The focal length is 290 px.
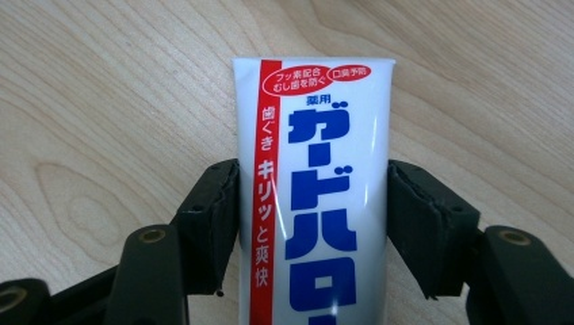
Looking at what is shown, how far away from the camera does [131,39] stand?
0.401ft

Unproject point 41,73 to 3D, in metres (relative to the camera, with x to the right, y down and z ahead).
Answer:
(-0.100, -0.037, 0.119)

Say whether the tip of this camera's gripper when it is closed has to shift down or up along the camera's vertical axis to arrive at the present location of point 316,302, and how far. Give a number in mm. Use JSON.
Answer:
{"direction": "down", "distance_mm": 28}

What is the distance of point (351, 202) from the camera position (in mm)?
77

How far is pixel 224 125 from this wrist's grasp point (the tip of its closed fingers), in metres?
0.041

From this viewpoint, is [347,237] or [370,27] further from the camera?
[370,27]

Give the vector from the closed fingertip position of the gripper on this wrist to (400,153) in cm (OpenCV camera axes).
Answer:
(3.6, -1.2, 0.2)

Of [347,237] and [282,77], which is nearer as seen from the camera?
[347,237]

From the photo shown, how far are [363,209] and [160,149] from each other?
0.264 feet

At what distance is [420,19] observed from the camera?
0.124m

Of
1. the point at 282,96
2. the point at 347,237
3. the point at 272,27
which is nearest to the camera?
the point at 347,237

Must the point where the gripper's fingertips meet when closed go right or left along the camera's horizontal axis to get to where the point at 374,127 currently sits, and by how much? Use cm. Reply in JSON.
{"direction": "right", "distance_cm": 1.9}

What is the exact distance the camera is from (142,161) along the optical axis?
0.113 metres

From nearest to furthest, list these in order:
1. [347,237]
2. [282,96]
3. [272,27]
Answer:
[347,237]
[282,96]
[272,27]

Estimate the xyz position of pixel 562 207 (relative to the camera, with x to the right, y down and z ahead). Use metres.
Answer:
(0.105, 0.017, 0.111)

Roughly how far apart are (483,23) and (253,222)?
0.128m

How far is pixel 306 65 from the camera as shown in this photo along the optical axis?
0.104 metres

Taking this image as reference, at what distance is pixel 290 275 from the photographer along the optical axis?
0.259 ft

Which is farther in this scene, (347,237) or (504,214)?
(504,214)

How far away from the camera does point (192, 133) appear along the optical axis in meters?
0.115

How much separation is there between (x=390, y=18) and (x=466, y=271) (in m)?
0.104

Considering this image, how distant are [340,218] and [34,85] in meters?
0.132

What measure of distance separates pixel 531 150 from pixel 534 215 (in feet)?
0.083

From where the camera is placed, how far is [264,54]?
0.397 feet

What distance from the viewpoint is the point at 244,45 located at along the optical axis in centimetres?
12.2

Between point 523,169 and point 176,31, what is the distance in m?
0.150

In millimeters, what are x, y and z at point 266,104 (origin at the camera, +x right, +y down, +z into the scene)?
(-7, -19, 98)
